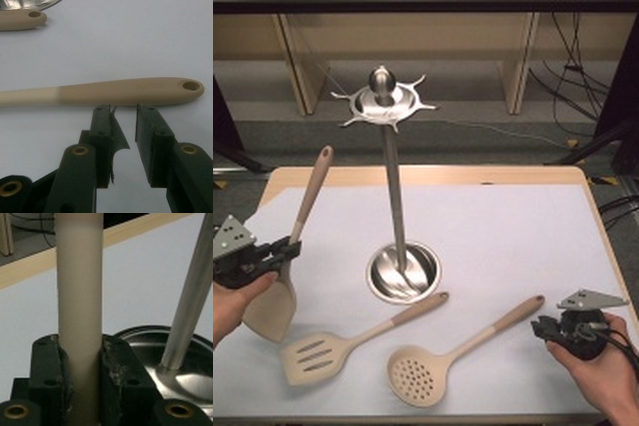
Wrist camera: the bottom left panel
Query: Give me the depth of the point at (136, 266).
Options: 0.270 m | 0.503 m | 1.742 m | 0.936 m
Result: 0.503 m
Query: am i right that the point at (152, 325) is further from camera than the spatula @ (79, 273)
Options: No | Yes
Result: Yes
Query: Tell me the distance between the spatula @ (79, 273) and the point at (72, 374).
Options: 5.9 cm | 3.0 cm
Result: 3.0 cm
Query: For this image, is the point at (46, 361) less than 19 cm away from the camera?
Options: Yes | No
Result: Yes
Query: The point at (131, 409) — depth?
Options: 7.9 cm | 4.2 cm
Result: 7.9 cm
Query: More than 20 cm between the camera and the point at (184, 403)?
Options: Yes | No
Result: No
